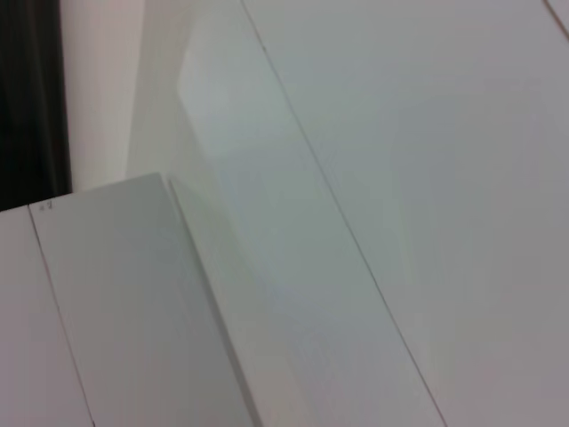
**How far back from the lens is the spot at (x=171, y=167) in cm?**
153 cm

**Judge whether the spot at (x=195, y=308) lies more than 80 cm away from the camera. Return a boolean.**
true

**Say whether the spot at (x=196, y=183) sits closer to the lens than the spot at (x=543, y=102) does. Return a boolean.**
false

